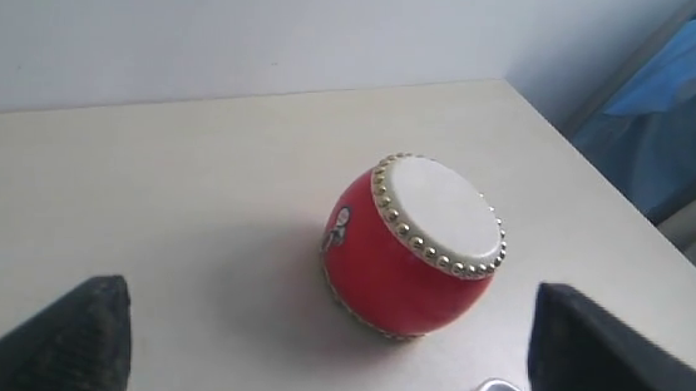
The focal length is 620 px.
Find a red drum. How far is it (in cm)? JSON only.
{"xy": [414, 246], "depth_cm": 43.7}
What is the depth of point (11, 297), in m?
0.38
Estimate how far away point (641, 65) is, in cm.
138.9
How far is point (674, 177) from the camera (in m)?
1.85
